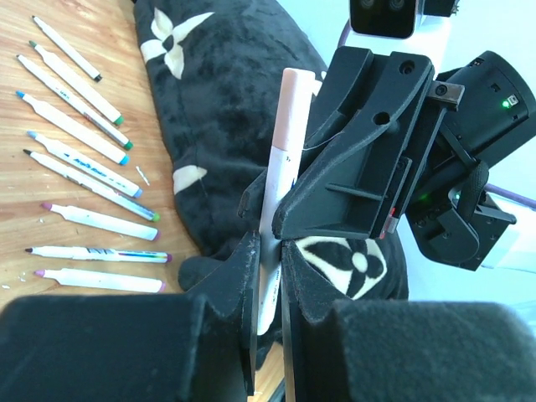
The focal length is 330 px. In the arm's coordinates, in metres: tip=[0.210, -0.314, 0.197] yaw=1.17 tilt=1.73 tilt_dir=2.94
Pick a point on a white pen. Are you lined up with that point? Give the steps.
White pen: pixel (51, 59)
Spot straight below the gripper: (271, 244)
Error right in the image ≈ -0.171 m
Error up in the image ≈ 0.249 m
Image right, in the arm's axes = (cos(yaw), sin(yaw)) = (cos(1.17), sin(1.17)) = (0.390, 0.921)
Image up, in the arm's axes = (-sin(yaw), cos(yaw)) = (-0.921, 0.390)
Move = error right · image right + error up · image up = -0.171 · (0.390, 0.921) + 0.249 · (-0.921, 0.390) = (-0.296, -0.060) m
Goal = tip + move = (0.210, -0.314) + (-0.296, -0.060) = (-0.086, -0.374) m
Distance to move = √((-0.296)² + (-0.060)²) = 0.302 m
Lined up (within 0.02 m)? 0.302 ≥ 0.02, so no
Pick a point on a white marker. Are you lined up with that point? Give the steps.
White marker: pixel (92, 71)
Spot straight below the gripper: (271, 244)
Error right in the image ≈ -0.141 m
Error up in the image ≈ 0.284 m
Image right, in the arm's axes = (cos(yaw), sin(yaw)) = (cos(1.17), sin(1.17)) = (0.390, 0.921)
Image up, in the arm's axes = (-sin(yaw), cos(yaw)) = (-0.921, 0.390)
Move = error right · image right + error up · image up = -0.141 · (0.390, 0.921) + 0.284 · (-0.921, 0.390) = (-0.317, -0.019) m
Goal = tip + move = (0.210, -0.314) + (-0.317, -0.019) = (-0.107, -0.333) m
Distance to move = √((-0.317)² + (-0.019)²) = 0.318 m
Lined up (within 0.02 m)? 0.318 ≥ 0.02, so no
